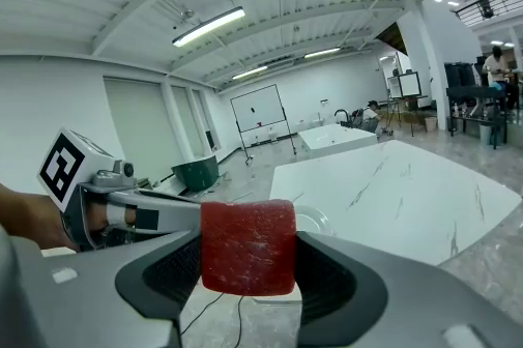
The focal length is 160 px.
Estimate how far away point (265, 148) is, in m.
4.929
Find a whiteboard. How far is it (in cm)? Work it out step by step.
Position in the image: (257, 109)
Edges: (235, 114), (279, 102)
Size in pixels = √((279 − 235)² + (114 − 102)²) = 46 px
Real size ≈ 115.7 cm
Distance = focal length × real size / size in pixels = 160 × 115.7 / 46 = 402.4 cm
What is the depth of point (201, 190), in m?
3.231
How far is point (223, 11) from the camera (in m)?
1.979
